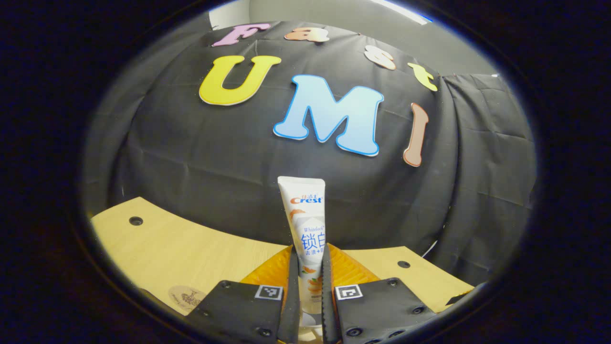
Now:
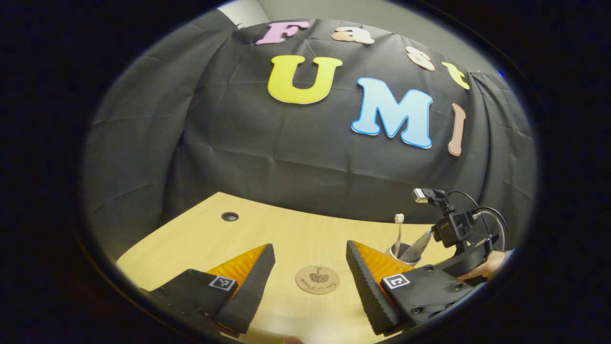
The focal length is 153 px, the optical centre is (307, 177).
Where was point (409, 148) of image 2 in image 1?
[348, 156]
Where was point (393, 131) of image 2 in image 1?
[325, 135]
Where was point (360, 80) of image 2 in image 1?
[295, 77]
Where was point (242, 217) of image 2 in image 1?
[146, 223]
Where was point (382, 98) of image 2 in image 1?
[317, 96]
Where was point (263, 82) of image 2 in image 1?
[199, 84]
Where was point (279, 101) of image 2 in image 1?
[205, 102]
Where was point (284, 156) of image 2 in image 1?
[197, 163]
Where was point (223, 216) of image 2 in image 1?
[131, 219]
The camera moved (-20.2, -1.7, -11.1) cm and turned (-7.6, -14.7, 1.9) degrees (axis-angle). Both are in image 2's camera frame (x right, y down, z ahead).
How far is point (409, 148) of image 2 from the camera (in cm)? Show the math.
In image 1: (348, 156)
Lens distortion: too large to triangulate
Depth ≈ 60.4 cm
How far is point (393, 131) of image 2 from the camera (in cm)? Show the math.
In image 1: (325, 135)
Lens distortion: too large to triangulate
Depth ≈ 61.4 cm
